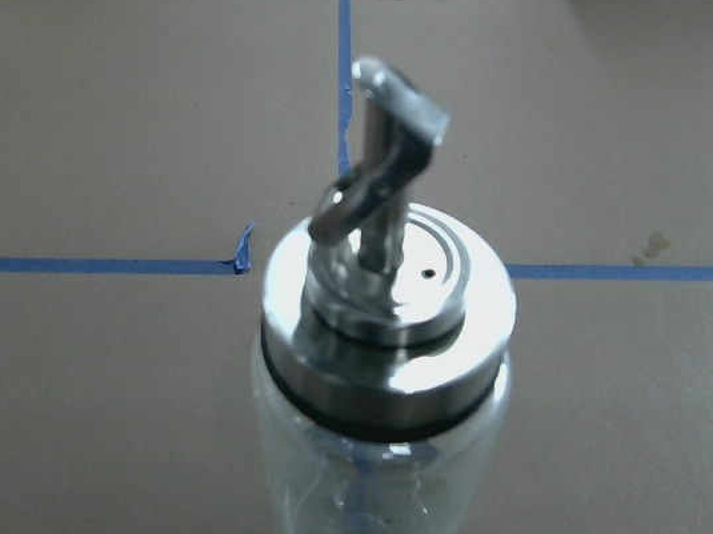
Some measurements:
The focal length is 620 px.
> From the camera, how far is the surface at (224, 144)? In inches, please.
About 16.1 inches
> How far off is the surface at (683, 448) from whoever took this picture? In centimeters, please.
About 28.7 centimeters
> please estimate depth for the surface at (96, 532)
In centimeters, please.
About 24.7 centimeters
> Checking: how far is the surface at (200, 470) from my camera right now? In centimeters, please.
About 26.6 centimeters
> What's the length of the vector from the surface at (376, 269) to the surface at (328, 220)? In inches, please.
About 0.5 inches
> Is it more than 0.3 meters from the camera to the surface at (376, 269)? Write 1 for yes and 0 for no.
0
